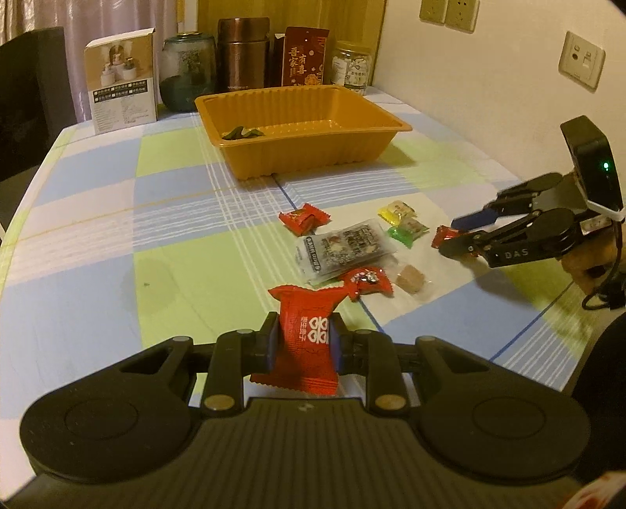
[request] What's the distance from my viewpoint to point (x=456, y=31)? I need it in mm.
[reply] 452
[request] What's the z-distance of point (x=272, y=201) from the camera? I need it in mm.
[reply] 323
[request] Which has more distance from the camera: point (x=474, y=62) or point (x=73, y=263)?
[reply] point (x=474, y=62)
